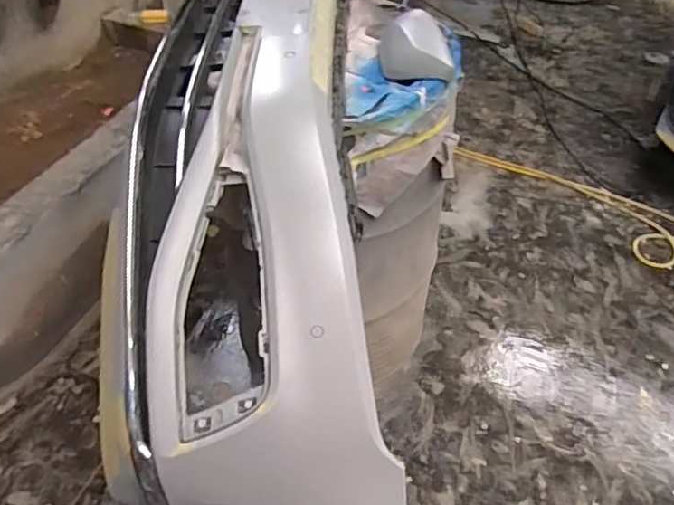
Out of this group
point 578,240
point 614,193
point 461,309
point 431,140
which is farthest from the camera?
point 614,193

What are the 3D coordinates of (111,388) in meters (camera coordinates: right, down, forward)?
(-0.331, 0.200, 0.895)

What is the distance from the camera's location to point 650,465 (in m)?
1.476

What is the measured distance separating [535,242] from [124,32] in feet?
6.303

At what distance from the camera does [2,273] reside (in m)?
1.564

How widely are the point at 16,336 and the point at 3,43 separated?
3.779 ft

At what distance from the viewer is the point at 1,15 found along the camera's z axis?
6.710 feet

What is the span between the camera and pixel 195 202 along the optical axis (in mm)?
924

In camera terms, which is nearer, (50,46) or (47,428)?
(47,428)

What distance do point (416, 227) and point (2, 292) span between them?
1.082 meters

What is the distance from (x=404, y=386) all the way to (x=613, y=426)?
1.885 feet

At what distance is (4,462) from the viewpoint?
1543 mm

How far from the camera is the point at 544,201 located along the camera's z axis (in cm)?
224.6

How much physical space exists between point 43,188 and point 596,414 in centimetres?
165.4

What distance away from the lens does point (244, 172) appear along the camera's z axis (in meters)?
0.929

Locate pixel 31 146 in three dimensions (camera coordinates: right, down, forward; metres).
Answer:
(-1.063, -0.372, 2.127)

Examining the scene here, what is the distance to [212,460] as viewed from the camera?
984 mm

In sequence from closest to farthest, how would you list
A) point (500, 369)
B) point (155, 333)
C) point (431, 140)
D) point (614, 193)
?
point (155, 333)
point (431, 140)
point (500, 369)
point (614, 193)

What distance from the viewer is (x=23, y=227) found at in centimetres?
159.8

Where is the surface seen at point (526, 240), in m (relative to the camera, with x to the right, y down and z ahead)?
(0.686, -0.045, 2.089)

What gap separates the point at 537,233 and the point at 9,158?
1.854 m

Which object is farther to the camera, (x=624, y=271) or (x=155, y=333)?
(x=624, y=271)

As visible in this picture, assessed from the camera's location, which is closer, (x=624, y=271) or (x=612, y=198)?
(x=624, y=271)
